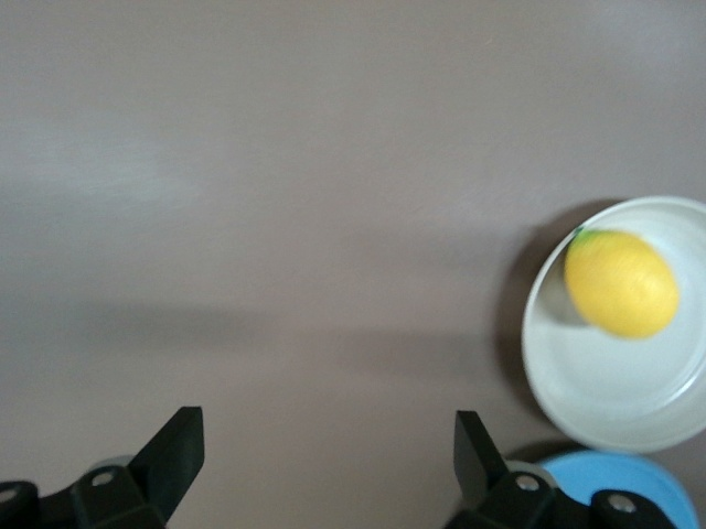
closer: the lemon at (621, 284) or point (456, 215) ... lemon at (621, 284)
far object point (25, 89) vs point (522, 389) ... point (522, 389)
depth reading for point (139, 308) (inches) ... 11.7
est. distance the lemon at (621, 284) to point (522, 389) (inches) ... 4.5
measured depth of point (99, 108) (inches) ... 11.0
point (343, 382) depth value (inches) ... 12.5
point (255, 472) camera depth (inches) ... 12.5
